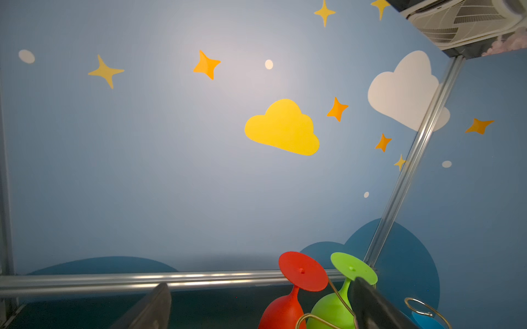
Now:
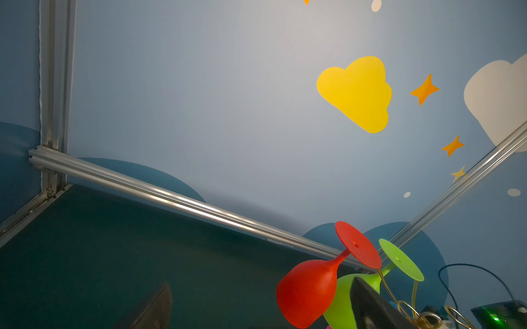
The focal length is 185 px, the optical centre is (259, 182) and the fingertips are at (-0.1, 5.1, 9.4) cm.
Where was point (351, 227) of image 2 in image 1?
[297, 255]
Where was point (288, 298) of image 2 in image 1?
out of view
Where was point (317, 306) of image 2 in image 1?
out of view
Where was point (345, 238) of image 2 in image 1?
[289, 269]
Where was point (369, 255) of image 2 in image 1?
[316, 277]
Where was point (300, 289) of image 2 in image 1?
out of view
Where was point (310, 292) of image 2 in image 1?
out of view
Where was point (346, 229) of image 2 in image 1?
[291, 258]
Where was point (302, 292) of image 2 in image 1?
out of view
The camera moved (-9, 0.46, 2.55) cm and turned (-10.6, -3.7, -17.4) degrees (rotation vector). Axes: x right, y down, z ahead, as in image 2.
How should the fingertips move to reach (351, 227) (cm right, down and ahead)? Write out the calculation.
In image 1: (297, 255)
Lens distortion: small
Without the rotation = (297, 255) rotated by (10.6, 3.7, 17.4) degrees = (289, 228)
Disparity in x = 289 - 351 = -62 px
Pixels from centre = 289 - 259 = 30 px
Depth = (focal length * move right - pixels from centre * move ahead) / disparity = (185 * (-9) - 30 * 2.55) / (-62) = (-1665 - 76.5) / (-62) = -1741.5 / (-62) = 28.1 cm
Right of the camera: about 13.9 cm
Down from the camera: about 6.4 cm
Offset = (right, down, depth) - fingertips = (13.9, 6.4, 28.1) - (-0.1, 5.1, 9.4) = (14.0, 1.3, 18.7) cm
Would the fingertips close on that exact spot? no
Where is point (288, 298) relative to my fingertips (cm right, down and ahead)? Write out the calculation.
In image 1: out of view, so can't triangulate
Depth: about 29.8 cm
Right of the camera: about 4.7 cm
Down from the camera: about 17.3 cm
Offset = (right, down, depth) - fingertips = (4.7, 17.3, 29.8) - (-0.1, 5.1, 9.4) = (4.8, 12.2, 20.4) cm
Would the fingertips close on that exact spot? no
